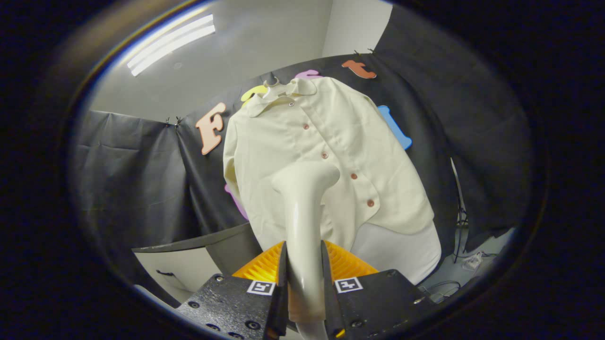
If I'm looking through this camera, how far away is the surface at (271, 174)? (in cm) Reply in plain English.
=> The surface at (271, 174) lies at roughly 33.9 cm from the camera.
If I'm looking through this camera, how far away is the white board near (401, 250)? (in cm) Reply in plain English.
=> The white board near (401, 250) lies at roughly 24.0 cm from the camera.
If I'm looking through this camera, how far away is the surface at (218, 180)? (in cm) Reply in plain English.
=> The surface at (218, 180) lies at roughly 73.7 cm from the camera.
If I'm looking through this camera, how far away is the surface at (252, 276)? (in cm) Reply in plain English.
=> The surface at (252, 276) lies at roughly 7.8 cm from the camera.
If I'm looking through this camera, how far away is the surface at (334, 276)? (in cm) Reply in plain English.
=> The surface at (334, 276) lies at roughly 7.8 cm from the camera.
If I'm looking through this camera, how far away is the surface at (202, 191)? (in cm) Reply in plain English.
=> The surface at (202, 191) lies at roughly 72.5 cm from the camera.
